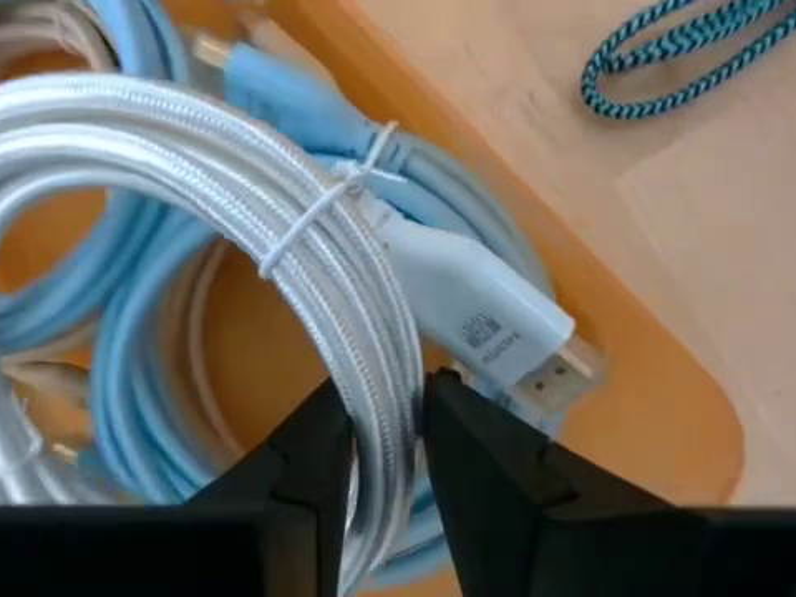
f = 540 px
Would the hand remain short of the orange bin located at (256, 340) following a 10 cm forward move along its axis?
no
How far must the arm move sideways so the gripper is aligned with the white coil located at (213, 158) in cm? No need to be exact.
Close to 3 cm to the left.
Can you confirm the orange bin located at (256, 340) lies to the right of the end effector?
no
Check the wrist cam and decide if the hand goes up or down to aim at the white coil located at (213, 158).
Up, toward the white coil located at (213, 158).
